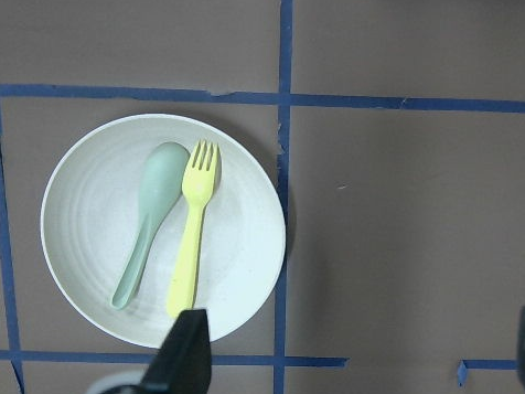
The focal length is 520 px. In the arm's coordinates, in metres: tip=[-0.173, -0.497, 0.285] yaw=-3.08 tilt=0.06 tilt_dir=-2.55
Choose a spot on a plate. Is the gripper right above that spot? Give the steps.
Plate: pixel (84, 230)
Spot straight below the gripper: (330, 180)
Gap right in the picture ≈ -0.212 m
Gap up in the picture ≈ -0.038 m
Picture right, in the arm's axes = (cos(yaw), sin(yaw)) = (cos(-3.08), sin(-3.08)) = (-0.998, -0.062)
Picture up, in the arm's axes = (-sin(yaw), cos(yaw)) = (0.062, -0.998)
Move = gap right × picture right + gap up × picture up = -0.212 × (-0.998, -0.062) + (-0.038) × (0.062, -0.998) = (0.209, 0.051) m
Goal = tip + move = (-0.173, -0.497) + (0.209, 0.051) = (0.036, -0.446) m
Distance to move = √(0.209² + 0.051²) = 0.215 m
Lined up (within 0.02 m)? 0.215 ≥ 0.02, so no
